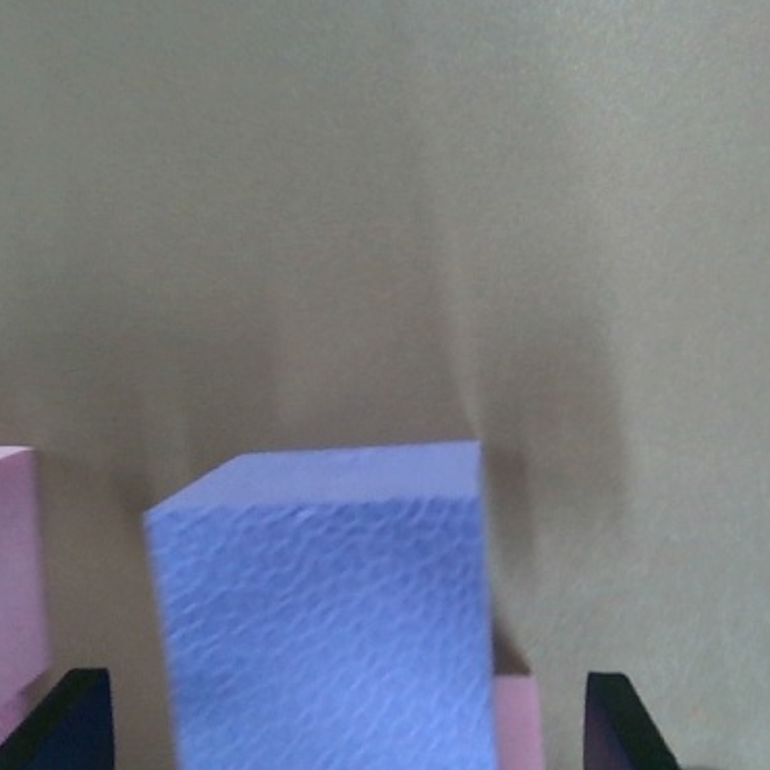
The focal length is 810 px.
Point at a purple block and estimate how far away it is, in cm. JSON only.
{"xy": [320, 575], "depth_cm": 14.0}
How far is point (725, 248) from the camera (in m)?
0.184
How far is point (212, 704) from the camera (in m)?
0.144
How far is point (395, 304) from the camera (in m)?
0.194
